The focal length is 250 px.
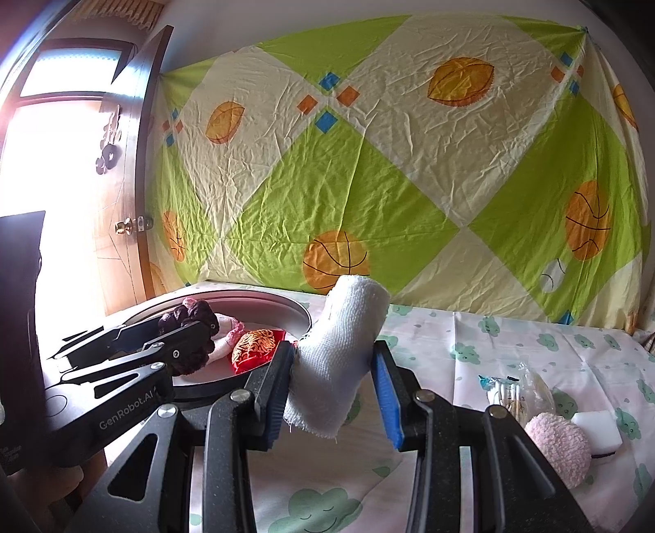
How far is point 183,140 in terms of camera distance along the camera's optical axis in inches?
22.95

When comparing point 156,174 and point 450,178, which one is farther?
point 156,174

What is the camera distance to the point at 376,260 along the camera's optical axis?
0.480m

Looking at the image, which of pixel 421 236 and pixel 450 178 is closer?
pixel 450 178

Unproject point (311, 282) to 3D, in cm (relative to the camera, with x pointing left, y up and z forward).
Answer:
(4.1, -0.1, 55.3)

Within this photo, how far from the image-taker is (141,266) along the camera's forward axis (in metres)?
0.728

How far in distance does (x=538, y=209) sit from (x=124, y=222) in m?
1.208

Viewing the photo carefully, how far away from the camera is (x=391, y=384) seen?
81 millimetres

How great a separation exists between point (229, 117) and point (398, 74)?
419mm

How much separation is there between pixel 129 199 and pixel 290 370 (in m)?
0.979

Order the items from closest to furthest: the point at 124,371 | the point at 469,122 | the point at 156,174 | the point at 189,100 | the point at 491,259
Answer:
the point at 124,371 < the point at 469,122 < the point at 491,259 < the point at 189,100 < the point at 156,174

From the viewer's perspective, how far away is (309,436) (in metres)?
0.196

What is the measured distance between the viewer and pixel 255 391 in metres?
0.078

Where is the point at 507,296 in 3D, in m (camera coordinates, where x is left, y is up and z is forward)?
(-0.347, -0.027, 0.406)

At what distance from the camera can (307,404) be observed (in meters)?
0.099

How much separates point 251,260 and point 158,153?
56.8 cm

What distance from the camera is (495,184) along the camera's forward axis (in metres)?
0.346
